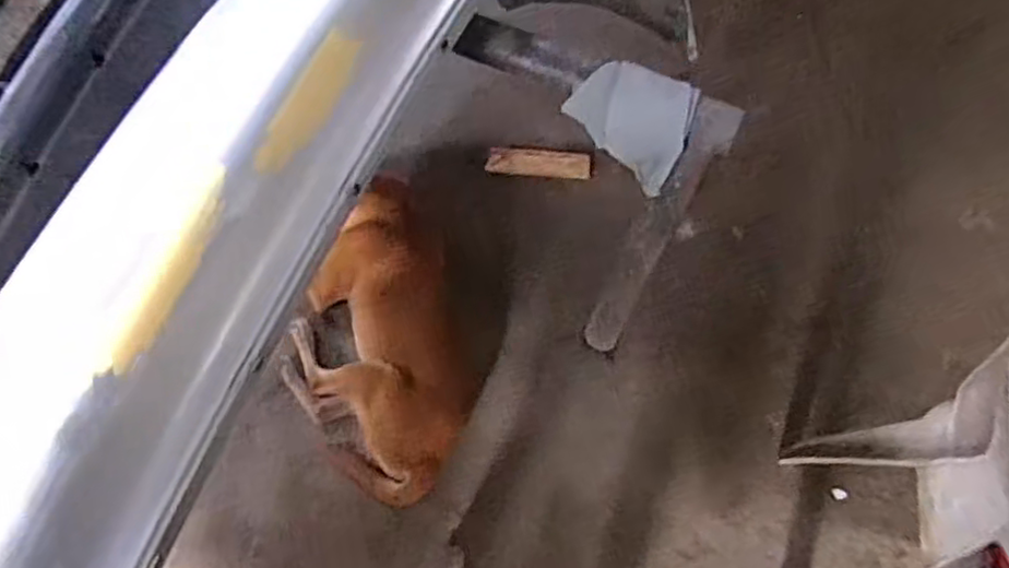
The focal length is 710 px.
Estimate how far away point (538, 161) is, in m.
1.43
